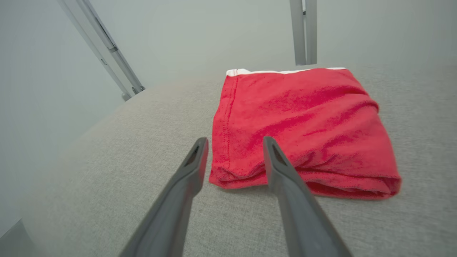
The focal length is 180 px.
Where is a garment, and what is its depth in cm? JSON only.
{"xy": [310, 107], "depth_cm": 19.0}
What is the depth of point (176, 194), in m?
0.071
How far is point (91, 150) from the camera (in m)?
0.378
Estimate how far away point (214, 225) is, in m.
0.171
